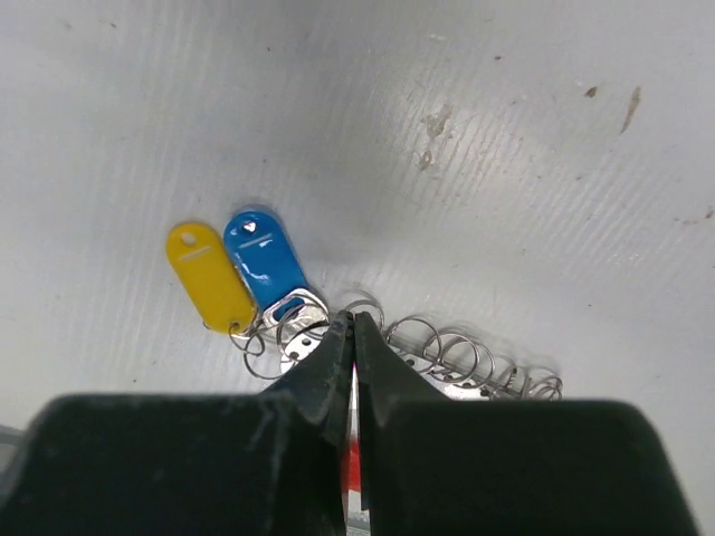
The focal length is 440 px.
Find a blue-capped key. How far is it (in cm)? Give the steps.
Location: (257, 242)
Endpoints: (241, 212), (284, 296)
Apparent span = sqrt((284 - 241)**2 + (296 - 212)**2) = 94 px
True span ~ 3.7 cm
Depth = focal length * true span / apparent span = 440 * 3.7 / 94 = 17.3 cm
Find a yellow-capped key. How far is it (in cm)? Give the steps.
Location: (219, 295)
Endpoints: (181, 225), (239, 331)
Apparent span = sqrt((239 - 181)**2 + (331 - 225)**2) = 121 px
True span ~ 5.0 cm
Depth = focal length * true span / apparent span = 440 * 5.0 / 121 = 18.2 cm
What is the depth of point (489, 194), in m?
0.163
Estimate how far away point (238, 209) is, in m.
0.163
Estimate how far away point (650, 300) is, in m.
0.185
